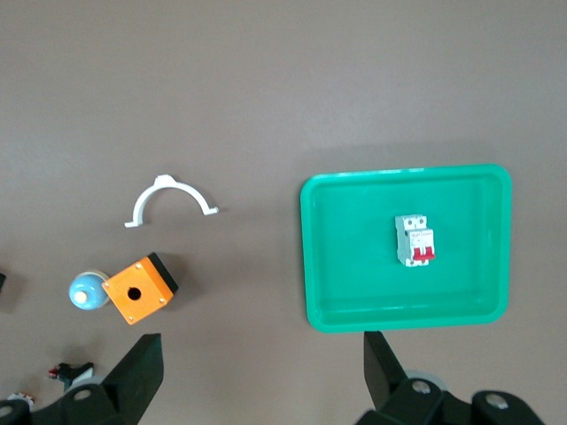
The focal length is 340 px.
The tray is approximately 0.335 m in width.
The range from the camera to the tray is 0.587 m.
